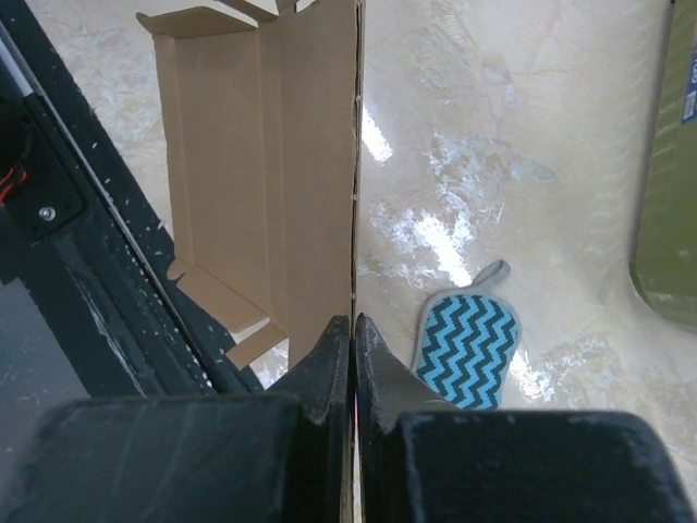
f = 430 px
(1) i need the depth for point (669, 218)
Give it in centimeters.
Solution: That's 31.8 centimeters.
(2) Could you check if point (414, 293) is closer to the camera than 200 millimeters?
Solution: no
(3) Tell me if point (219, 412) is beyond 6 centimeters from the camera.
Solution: no
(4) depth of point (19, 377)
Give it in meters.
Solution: About 0.423 meters.
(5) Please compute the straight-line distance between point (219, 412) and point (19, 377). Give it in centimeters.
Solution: It comes to 51.8 centimeters.
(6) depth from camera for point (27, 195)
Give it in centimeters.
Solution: Somewhere near 41.7 centimeters.
